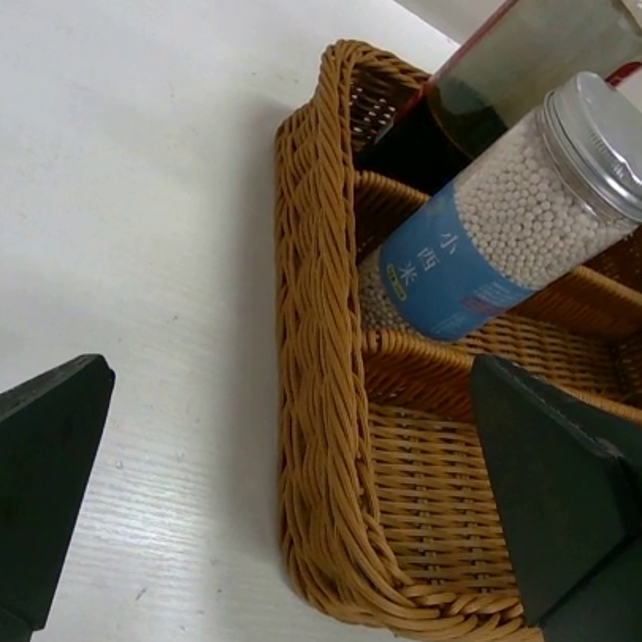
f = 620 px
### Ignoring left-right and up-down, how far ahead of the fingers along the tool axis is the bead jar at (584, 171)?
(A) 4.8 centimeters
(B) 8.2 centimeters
B

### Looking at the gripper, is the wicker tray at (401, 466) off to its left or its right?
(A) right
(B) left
A

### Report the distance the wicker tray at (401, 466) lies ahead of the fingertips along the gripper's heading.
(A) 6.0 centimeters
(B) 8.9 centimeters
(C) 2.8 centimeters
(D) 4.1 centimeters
D

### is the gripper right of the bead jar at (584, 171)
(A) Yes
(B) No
B

